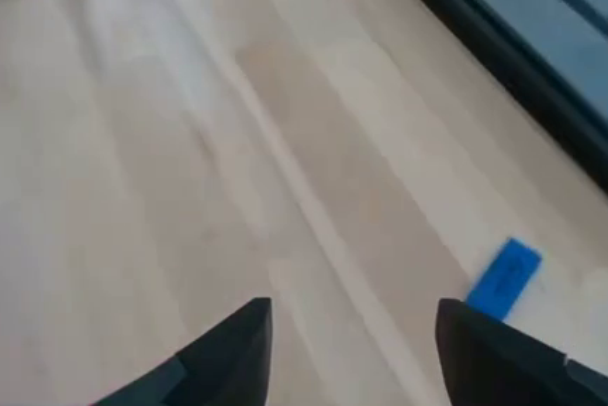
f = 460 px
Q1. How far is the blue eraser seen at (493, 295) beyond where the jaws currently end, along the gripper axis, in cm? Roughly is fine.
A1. 11 centimetres

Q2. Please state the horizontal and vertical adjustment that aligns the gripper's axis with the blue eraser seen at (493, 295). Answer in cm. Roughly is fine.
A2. 8 centimetres to the right, 5 centimetres down

